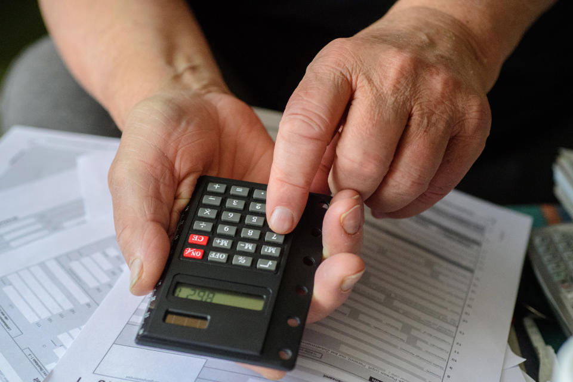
1. need width of the black calculator at (236, 278)
A rough figure will do. Spell it out.
seventy-eight millimetres
2. Along whichever side is longest, how long is the calculator display screen at (219, 296)? A rough figure will do. Spell it out.
forty-six millimetres
